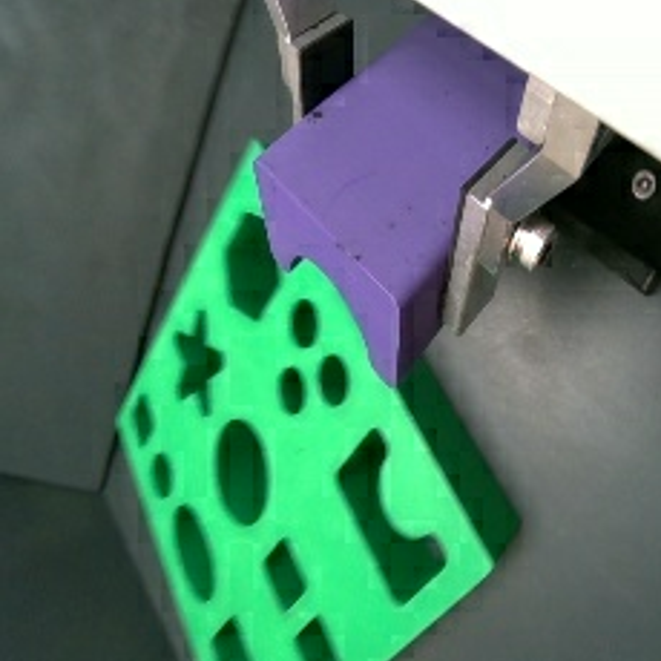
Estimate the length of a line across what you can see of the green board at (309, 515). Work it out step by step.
Actual size ~ 23.7 cm
Edge pixels: (164, 326), (407, 643)
Size in the image = sqrt((407 - 164)**2 + (643 - 326)**2) = 399 px
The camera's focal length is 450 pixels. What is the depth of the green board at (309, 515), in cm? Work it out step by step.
Depth = focal length * actual size / size in the image = 450 * 23.7 / 399 = 26.7 cm
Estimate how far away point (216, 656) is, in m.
0.313
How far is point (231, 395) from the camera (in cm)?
29.9
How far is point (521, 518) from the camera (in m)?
0.244
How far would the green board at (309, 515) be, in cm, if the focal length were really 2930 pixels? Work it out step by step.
Depth = focal length * actual size / size in the image = 2930 * 23.7 / 399 = 174.0 cm
